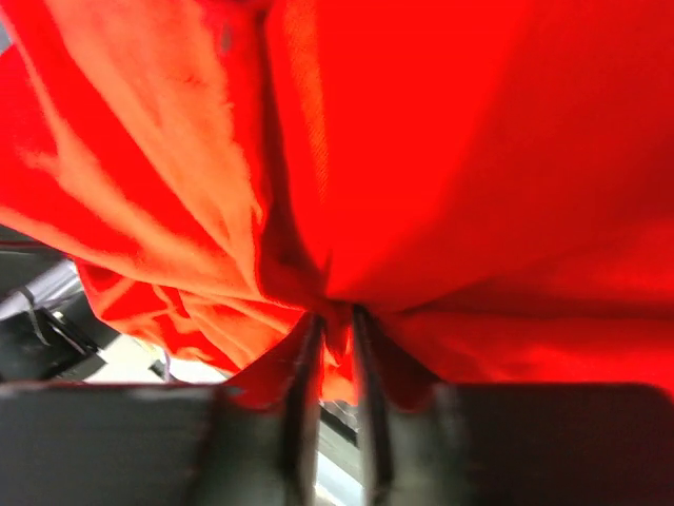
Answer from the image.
- Which way is the red cloth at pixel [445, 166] from the gripper, left or right? Reply in plain English.
- I'd say right.
